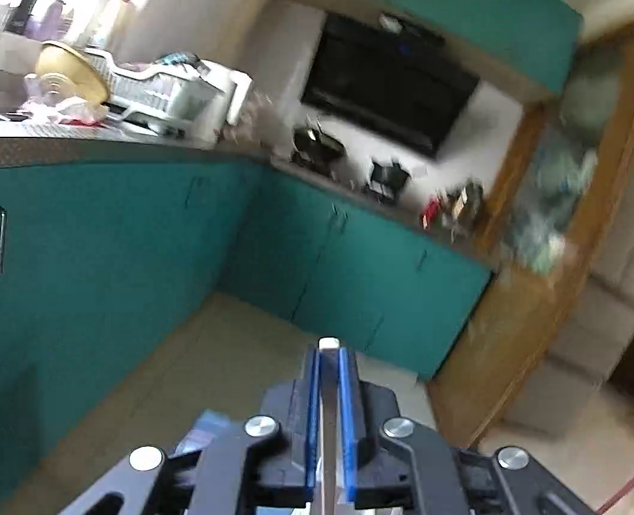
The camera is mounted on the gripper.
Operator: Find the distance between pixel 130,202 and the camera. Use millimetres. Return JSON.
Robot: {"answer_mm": 726}
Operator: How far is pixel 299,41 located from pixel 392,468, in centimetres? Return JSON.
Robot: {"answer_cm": 239.1}
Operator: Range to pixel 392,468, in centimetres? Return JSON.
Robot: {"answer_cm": 6.9}
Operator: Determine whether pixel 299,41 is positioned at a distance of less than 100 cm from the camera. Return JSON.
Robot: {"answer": false}
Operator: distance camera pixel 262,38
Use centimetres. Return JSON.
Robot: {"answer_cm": 201.7}
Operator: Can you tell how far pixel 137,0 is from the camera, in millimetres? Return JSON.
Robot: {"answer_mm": 1006}
